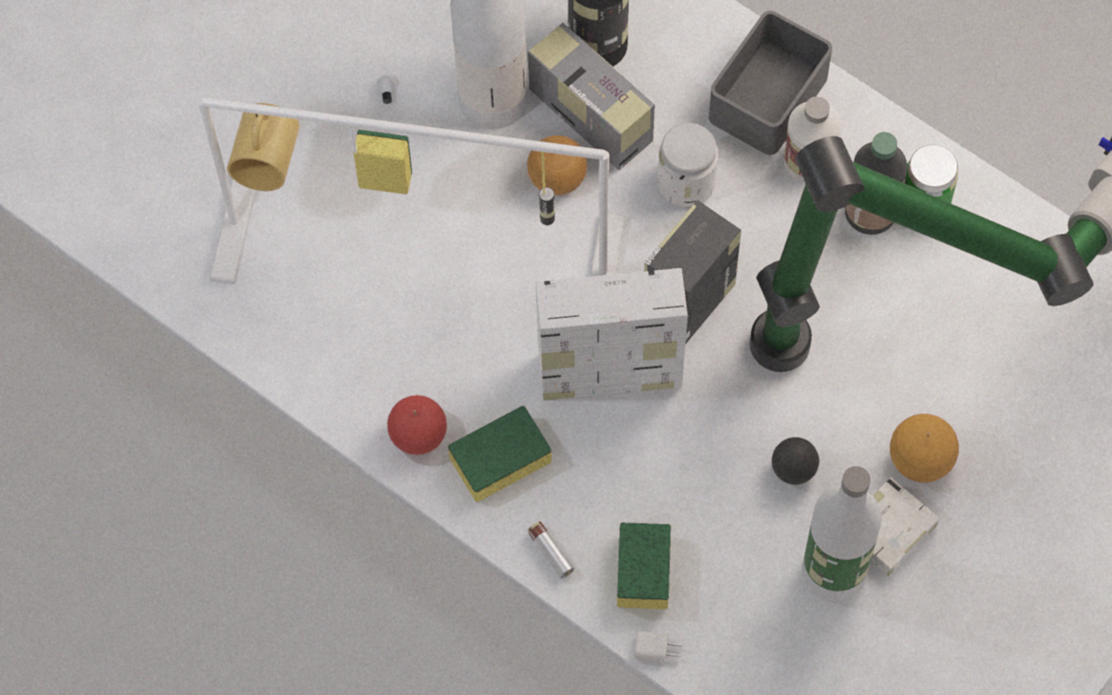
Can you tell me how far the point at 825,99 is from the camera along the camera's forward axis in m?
3.504

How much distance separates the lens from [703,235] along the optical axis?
325.8 centimetres

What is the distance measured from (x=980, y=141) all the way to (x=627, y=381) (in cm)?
134.4

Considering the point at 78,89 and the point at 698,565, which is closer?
the point at 698,565

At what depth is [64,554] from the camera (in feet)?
13.758

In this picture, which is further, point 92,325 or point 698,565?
point 92,325

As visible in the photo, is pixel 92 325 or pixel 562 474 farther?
pixel 92 325

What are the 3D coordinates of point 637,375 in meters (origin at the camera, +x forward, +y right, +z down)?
(3.300, 0.097, 0.034)

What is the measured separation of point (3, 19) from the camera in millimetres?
3565

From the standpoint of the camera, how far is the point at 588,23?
3420 mm

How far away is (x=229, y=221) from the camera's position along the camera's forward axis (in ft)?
11.256

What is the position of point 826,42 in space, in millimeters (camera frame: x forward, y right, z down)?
(3451, 336, -380)

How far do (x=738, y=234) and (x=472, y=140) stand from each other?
352 millimetres

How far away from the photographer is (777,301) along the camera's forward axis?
10.505ft

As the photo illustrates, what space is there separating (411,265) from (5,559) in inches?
43.20

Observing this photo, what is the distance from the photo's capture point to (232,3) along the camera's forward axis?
3570mm

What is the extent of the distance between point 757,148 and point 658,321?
1.324 ft
